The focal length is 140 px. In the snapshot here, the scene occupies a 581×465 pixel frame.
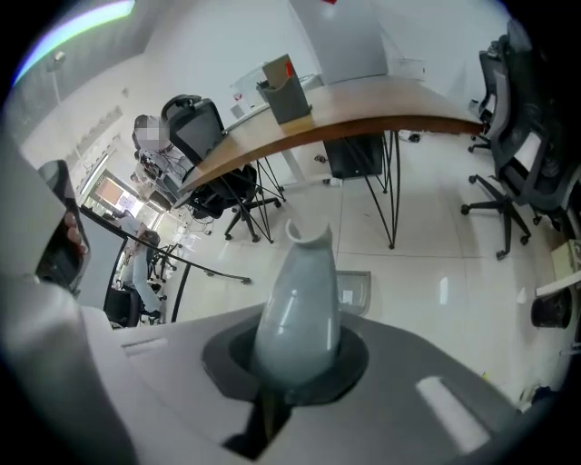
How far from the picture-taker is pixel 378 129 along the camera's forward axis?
0.18 m

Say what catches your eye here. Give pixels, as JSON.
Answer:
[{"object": "grey vase", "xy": [300, 304]}, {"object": "pan", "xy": [355, 292]}]

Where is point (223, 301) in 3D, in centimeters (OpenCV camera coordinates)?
(-57.7, 58.6, 101.5)

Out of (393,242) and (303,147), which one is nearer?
(393,242)

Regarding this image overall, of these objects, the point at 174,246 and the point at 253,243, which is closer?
the point at 253,243

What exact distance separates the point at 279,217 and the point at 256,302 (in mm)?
725

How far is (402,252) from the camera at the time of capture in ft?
2.22

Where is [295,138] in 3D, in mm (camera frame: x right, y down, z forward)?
(7, -188, 241)

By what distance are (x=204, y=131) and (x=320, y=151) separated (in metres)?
1.25

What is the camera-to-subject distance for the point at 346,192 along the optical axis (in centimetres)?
104.8

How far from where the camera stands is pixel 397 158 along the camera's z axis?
332 mm

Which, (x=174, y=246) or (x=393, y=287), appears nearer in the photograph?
(x=393, y=287)

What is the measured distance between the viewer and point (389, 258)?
69.8cm

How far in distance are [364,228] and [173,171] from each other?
6.852ft

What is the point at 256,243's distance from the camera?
1.17m

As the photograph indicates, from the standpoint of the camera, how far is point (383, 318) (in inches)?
22.35

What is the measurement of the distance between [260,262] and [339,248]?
2.021ft

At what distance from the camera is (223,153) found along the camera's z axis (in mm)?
423
